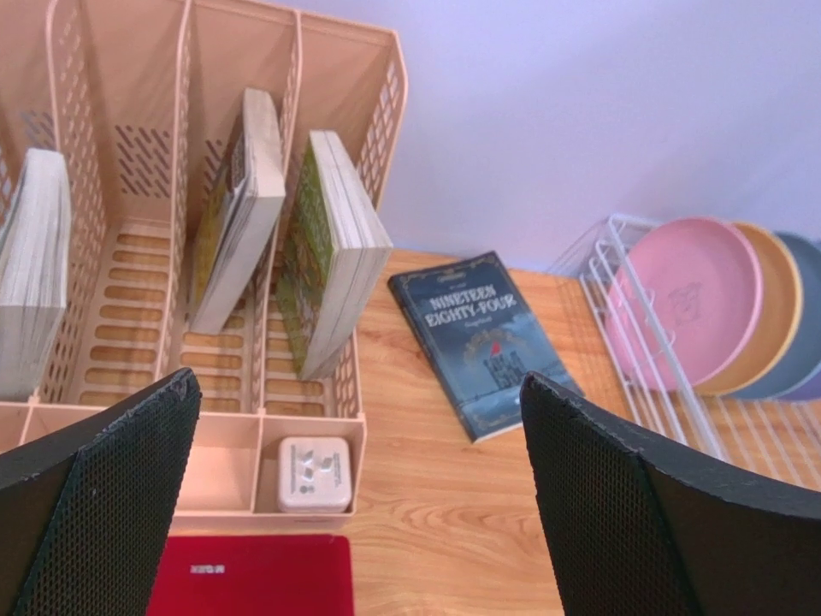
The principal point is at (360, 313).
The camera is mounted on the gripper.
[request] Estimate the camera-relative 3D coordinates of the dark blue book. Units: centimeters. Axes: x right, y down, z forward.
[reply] (12.5, 0.2, 64.0)
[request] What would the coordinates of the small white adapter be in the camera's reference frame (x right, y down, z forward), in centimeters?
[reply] (-3.8, 11.5, 44.6)
